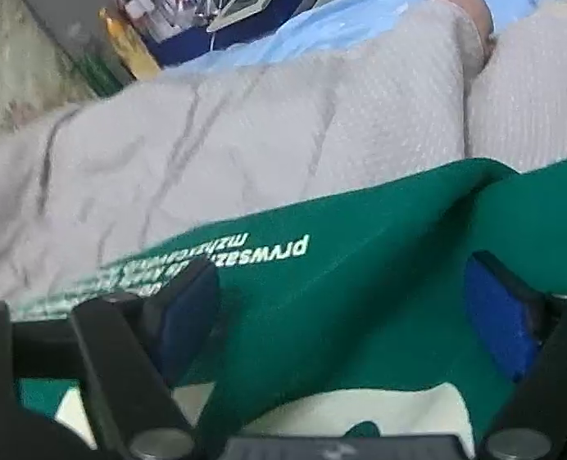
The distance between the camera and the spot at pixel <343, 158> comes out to 352 mm.
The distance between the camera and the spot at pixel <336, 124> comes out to 381 mm.
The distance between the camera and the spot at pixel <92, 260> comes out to 517 mm.
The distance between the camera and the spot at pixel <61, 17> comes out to 1300 mm.
